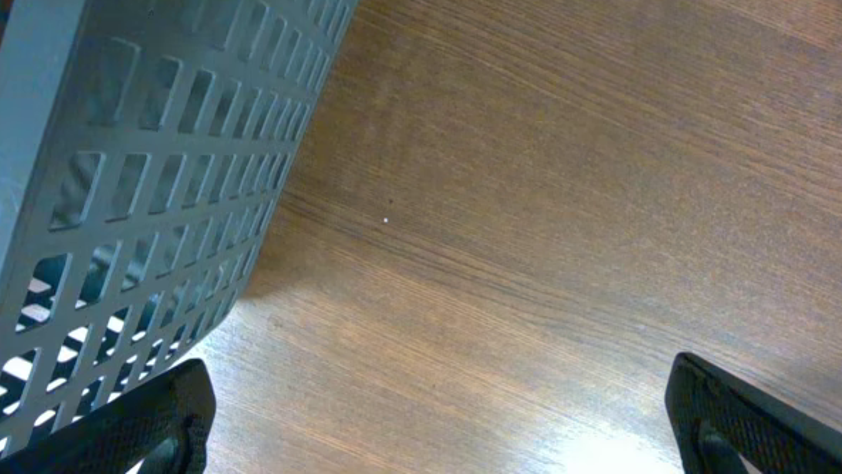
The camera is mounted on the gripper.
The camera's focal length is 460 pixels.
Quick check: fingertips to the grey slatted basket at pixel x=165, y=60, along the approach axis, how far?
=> 9.3 centimeters.
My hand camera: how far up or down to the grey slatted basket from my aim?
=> 5.2 centimeters up.
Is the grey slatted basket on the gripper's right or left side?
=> Left.
